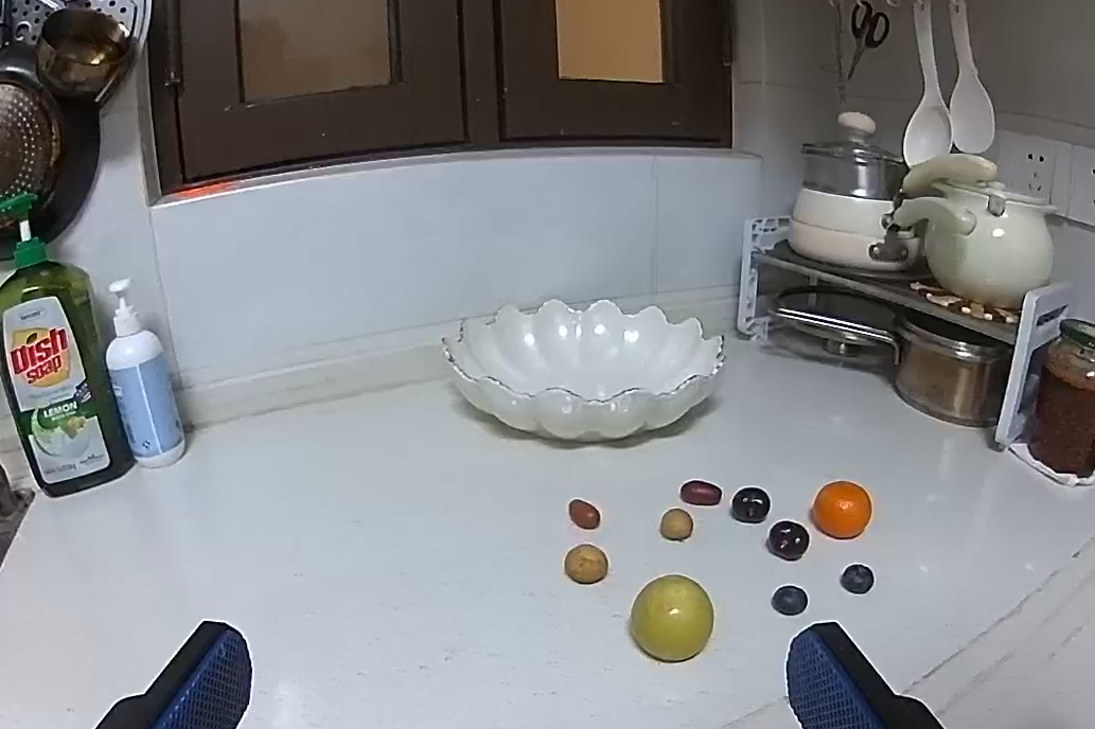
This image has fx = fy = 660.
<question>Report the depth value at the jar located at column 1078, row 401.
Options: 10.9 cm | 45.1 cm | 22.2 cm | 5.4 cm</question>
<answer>45.1 cm</answer>
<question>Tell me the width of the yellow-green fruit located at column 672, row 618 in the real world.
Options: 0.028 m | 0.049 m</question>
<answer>0.049 m</answer>
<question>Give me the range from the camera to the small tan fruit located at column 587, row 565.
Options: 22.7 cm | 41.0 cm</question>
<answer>41.0 cm</answer>
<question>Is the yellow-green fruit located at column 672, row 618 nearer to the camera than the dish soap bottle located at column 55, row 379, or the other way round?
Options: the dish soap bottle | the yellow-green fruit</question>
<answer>the yellow-green fruit</answer>
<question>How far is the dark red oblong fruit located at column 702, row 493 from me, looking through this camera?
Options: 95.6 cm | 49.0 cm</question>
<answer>49.0 cm</answer>
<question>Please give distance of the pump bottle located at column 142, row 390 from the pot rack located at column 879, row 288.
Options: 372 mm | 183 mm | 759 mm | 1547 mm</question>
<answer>759 mm</answer>
